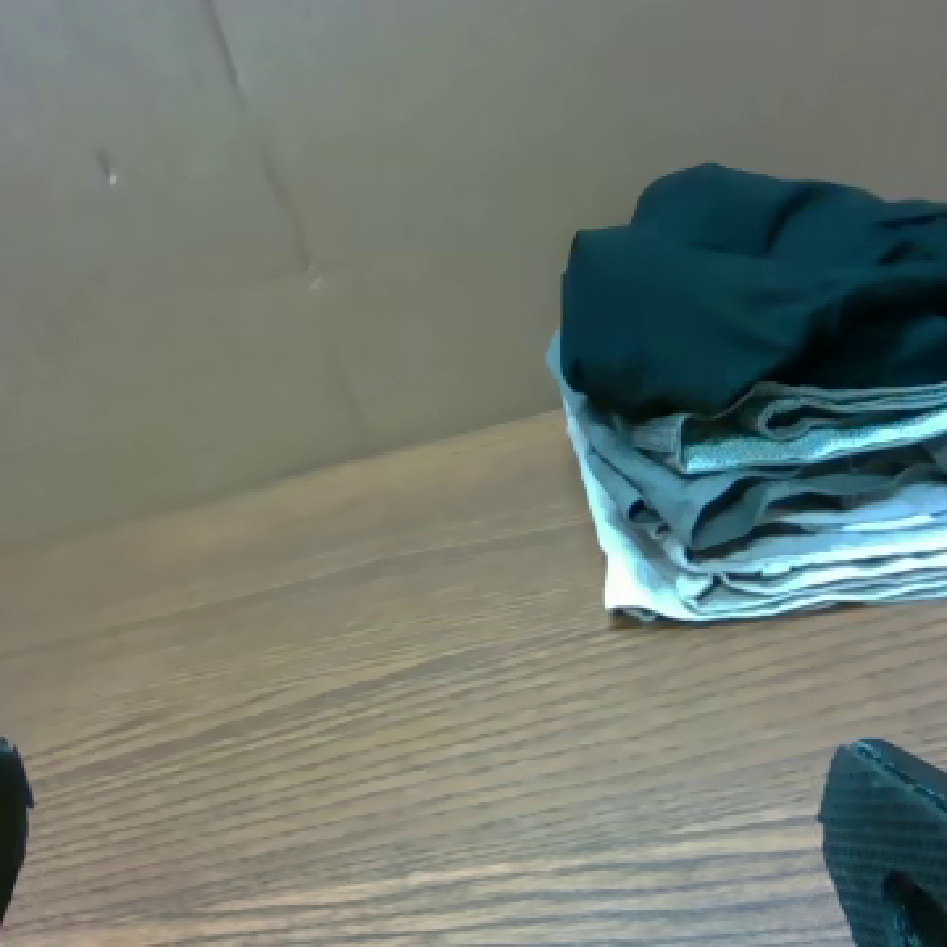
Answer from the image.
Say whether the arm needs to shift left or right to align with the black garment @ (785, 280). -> Right, that's it.
